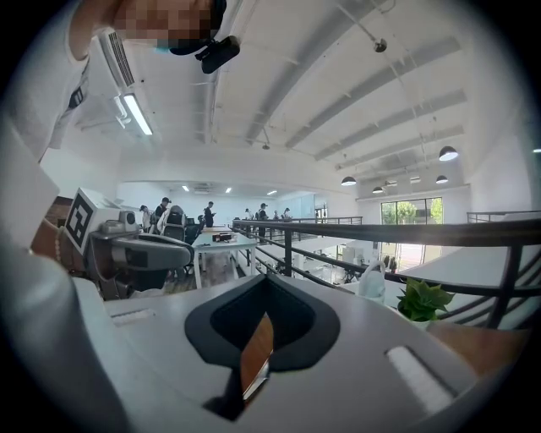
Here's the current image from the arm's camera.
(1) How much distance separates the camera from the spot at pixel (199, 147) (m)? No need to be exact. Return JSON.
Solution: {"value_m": 3.3}
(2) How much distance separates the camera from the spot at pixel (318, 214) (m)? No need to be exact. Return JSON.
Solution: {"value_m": 5.5}
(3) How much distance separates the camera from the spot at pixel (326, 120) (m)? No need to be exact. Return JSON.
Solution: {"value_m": 2.7}
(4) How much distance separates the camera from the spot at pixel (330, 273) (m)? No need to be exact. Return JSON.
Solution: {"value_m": 4.8}
